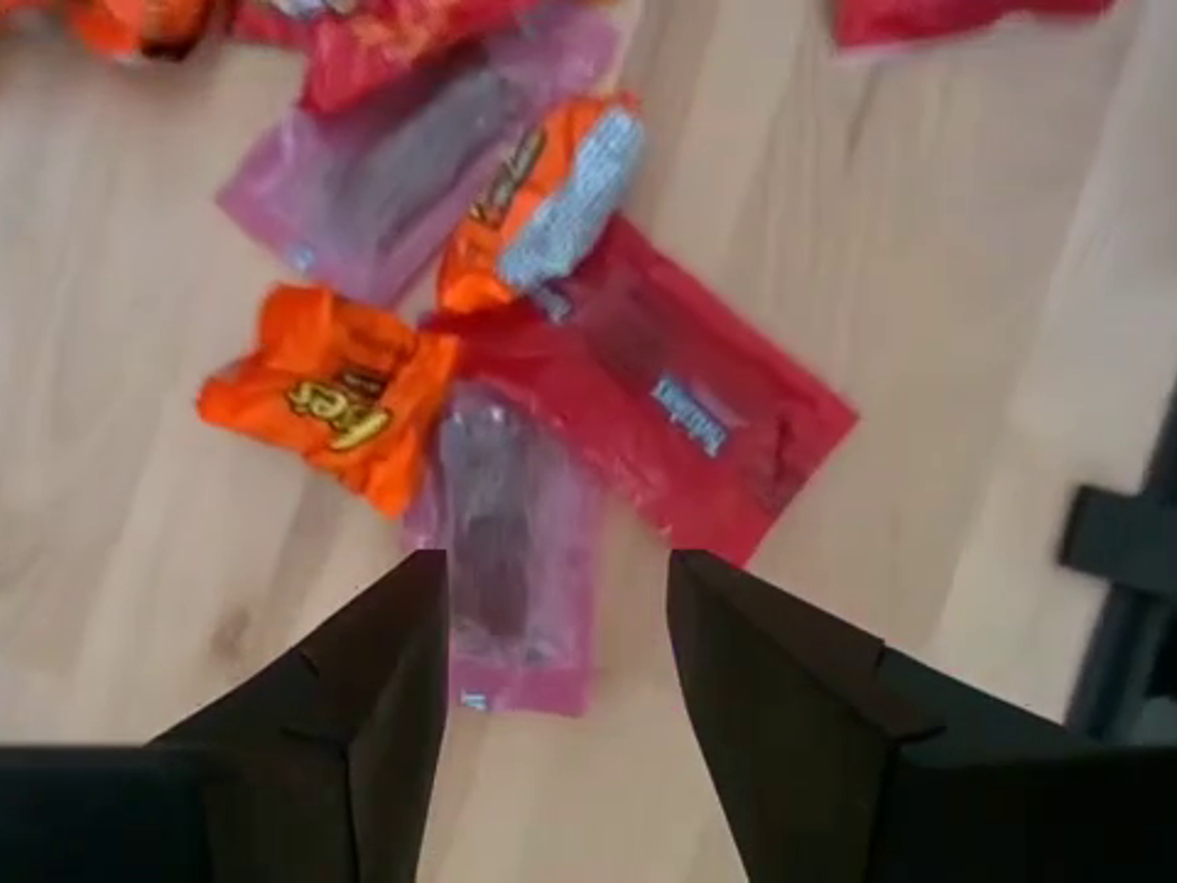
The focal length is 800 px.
Query: To keep a tool well away from the long red pack at column 702, row 420, on which side of the orange pack at column 337, row 393 should it wait, left or right in the image? Format: JSON
Result: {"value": "left"}
Query: If a robot that mixes up left and right were told to grab the one on the left in this view, which of the orange pack at column 337, row 393 or the long red pack at column 702, row 420 would it grab? Format: JSON
Result: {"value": "the long red pack"}
